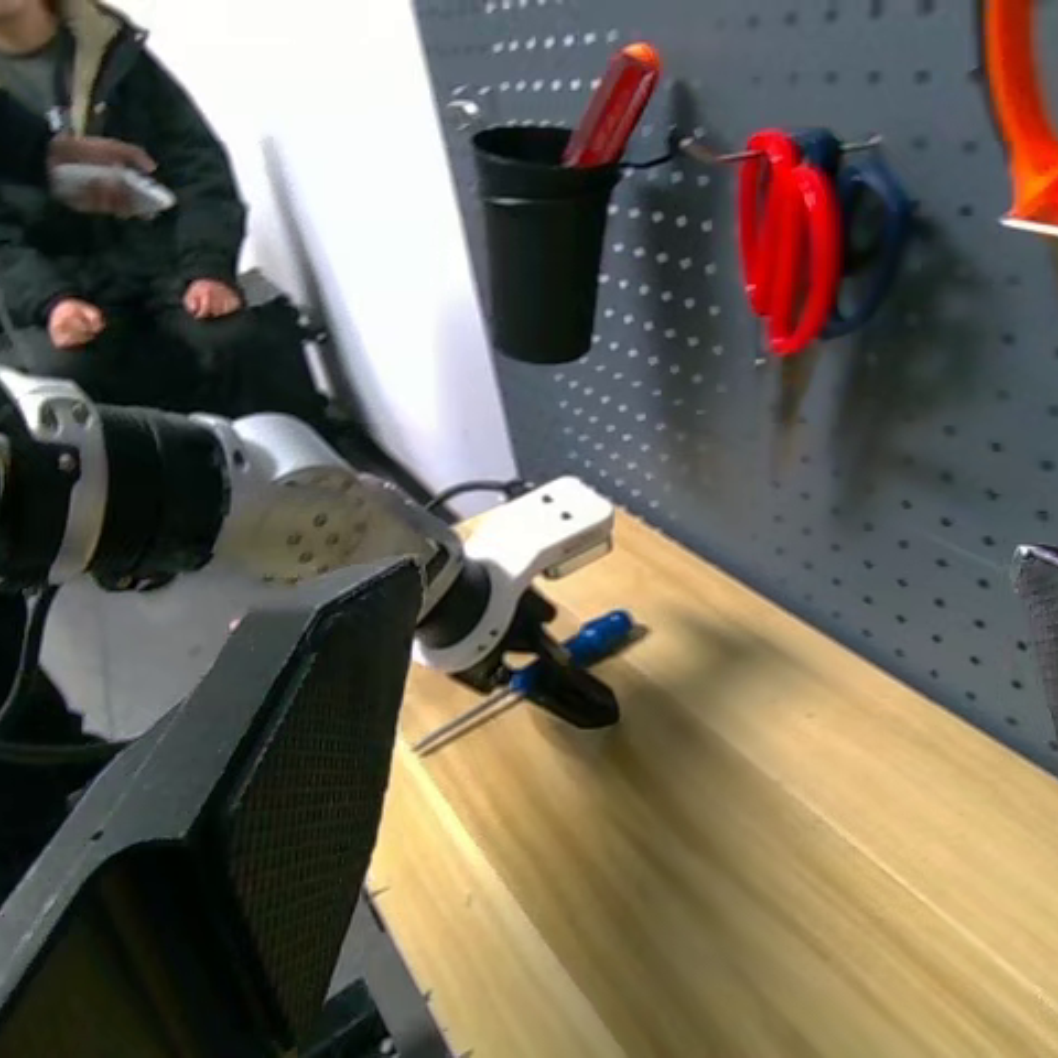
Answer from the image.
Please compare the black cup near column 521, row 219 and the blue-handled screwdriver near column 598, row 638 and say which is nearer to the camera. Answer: black cup
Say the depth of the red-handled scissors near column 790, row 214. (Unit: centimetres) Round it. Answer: 34
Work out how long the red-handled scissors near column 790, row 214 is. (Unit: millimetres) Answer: 87
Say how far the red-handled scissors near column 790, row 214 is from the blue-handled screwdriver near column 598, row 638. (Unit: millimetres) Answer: 290
